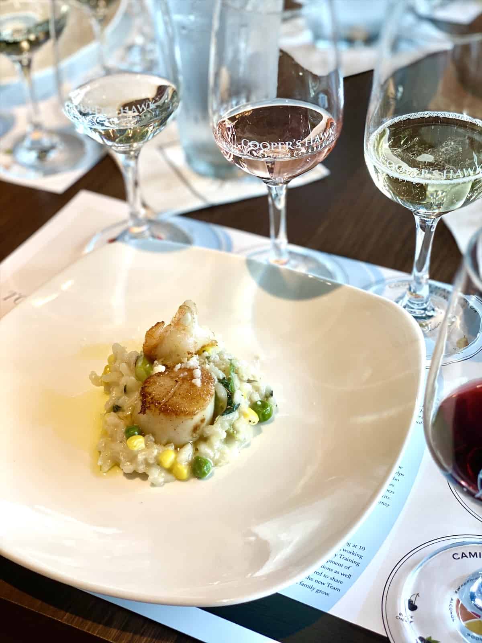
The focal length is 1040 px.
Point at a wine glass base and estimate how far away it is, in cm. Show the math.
Position in the image: (125, 237)
Endpoints: (90, 240), (186, 232)
Size in the image = sqrt((186 - 90)^2 + (240 - 232)^2) = 96 px
True size: about 6.3 cm
Depth = focal length * true size / size in the image = 1040 * 6.3 / 96 = 68.2 cm
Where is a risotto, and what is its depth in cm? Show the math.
Position in the image: (178, 402)
Endpoints: (98, 445), (257, 361)
Size in the image = sqrt((257 - 98)^2 + (445 - 361)^2) = 180 px
True size: about 8.5 cm
Depth = focal length * true size / size in the image = 1040 * 8.5 / 180 = 49.1 cm
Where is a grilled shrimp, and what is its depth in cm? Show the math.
Position in the image: (176, 337)
Endpoints: (146, 357), (198, 323)
Size in the image = sqrt((198 - 146)^2 + (357 - 323)^2) = 62 px
True size: about 3.0 cm
Depth = focal length * true size / size in the image = 1040 * 3.0 / 62 = 50.3 cm
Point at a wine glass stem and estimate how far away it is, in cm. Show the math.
Position in the image: (422, 267)
Endpoints: (418, 316), (426, 217)
Size in the image = sqrt((426 - 418)^2 + (316 - 217)^2) = 99 px
True size: about 5.5 cm
Depth = focal length * true size / size in the image = 1040 * 5.5 / 99 = 57.8 cm
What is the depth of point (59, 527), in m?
0.452
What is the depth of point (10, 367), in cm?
52.0
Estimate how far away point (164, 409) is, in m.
0.475
